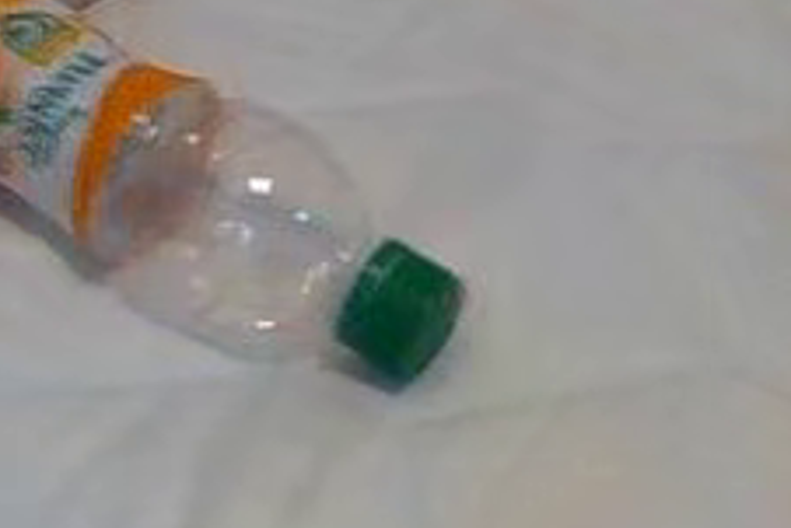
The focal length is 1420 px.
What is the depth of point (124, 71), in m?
0.373
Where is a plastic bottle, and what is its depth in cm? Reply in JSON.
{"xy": [211, 211], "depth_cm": 36.2}
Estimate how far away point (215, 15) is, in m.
0.486
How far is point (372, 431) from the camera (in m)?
0.333
